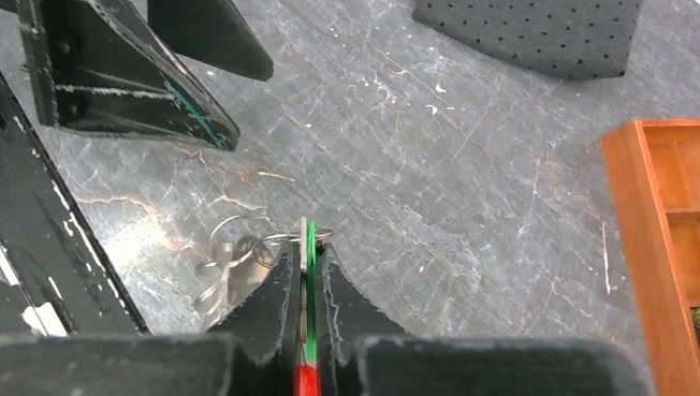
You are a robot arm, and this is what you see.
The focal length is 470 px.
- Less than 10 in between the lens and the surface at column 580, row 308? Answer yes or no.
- No.
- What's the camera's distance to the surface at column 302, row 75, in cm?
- I'd estimate 45.0 cm.
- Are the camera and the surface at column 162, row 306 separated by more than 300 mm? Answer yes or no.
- Yes.
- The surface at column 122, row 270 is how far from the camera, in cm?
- I'd say 37.3 cm.
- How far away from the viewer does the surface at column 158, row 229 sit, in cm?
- It's 38.7 cm away.
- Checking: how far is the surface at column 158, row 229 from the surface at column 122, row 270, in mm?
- I get 45 mm.
